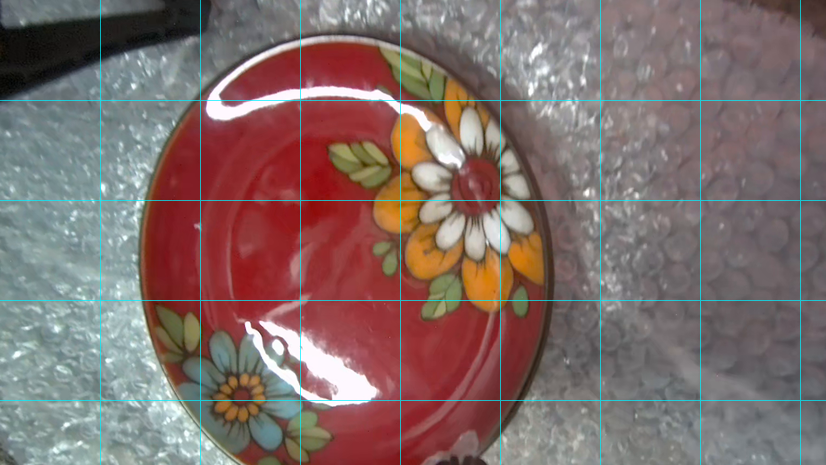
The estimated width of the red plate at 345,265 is 6 inches.
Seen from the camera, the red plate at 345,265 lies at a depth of 6 inches.
